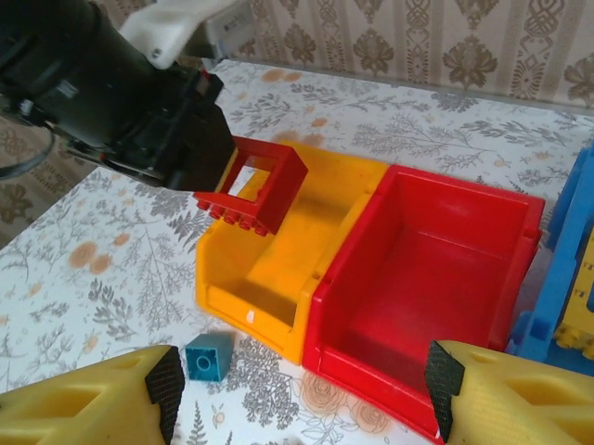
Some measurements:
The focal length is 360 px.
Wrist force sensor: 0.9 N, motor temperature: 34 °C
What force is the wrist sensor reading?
The wrist force sensor reads 0.9 N.

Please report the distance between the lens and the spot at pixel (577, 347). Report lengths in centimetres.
26.0

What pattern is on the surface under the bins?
It has a floral pattern of grey leafy sprigs and soft orange flowers on a pale background.

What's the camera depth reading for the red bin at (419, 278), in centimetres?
32.6

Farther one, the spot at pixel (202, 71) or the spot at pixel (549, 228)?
spot at pixel (549, 228)

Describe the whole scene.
A dark gripper reaches in from the upper left and holds a red toy block with an opening in it above an orange-yellow bin. A red bin sits beside that one, part of a blue one shows at the right edge, and a small teal block lies on the table. Two yellow fingers with dark pads reach in from the bottom of the view.

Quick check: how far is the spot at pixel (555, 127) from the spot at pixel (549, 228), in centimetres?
17.4

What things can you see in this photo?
I can see bins, toy building blocks, a dark robot gripper, two yellow gripper fingers, a patterned table covering and a patterned wall.

